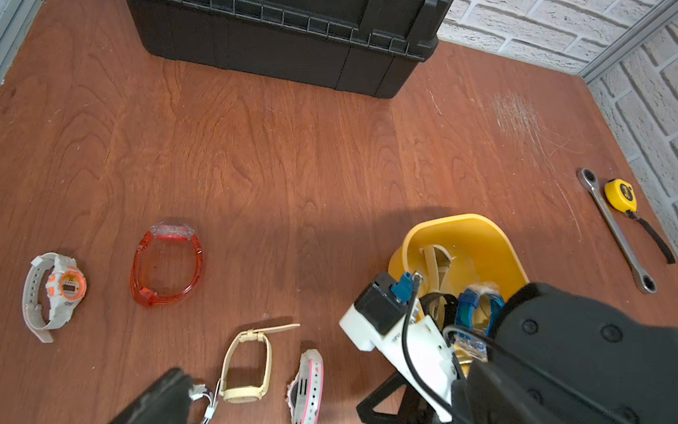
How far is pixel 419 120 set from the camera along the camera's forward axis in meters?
0.508

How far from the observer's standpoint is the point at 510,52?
701 mm

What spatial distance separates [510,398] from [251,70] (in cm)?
46.3

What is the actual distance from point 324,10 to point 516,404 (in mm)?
405

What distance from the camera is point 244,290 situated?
1.061ft

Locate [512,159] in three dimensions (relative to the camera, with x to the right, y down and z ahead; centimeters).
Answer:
(31.9, -9.1, 54.4)

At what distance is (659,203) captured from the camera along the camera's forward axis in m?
0.649

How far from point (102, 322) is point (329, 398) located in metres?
0.233

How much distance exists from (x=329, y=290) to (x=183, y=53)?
361 millimetres

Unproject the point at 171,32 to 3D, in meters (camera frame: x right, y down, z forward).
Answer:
(-0.217, -0.218, 0.370)

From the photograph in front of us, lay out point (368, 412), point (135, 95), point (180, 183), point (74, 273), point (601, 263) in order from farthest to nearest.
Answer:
1. point (601, 263)
2. point (135, 95)
3. point (180, 183)
4. point (74, 273)
5. point (368, 412)

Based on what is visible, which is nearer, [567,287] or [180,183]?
[180,183]

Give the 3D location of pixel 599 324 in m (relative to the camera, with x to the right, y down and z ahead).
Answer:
(0.114, 0.046, 0.131)

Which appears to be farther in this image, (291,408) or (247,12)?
(247,12)

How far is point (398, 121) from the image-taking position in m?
0.491

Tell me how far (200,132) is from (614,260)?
2.299 feet

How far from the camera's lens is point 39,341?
25.7 centimetres

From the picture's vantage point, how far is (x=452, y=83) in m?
0.581

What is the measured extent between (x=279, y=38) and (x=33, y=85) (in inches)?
11.77

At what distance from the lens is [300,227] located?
1.216 ft

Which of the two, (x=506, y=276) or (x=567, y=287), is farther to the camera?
(x=567, y=287)

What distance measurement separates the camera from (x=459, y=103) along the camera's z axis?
56.1cm

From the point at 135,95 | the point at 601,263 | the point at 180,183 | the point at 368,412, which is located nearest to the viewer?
the point at 368,412
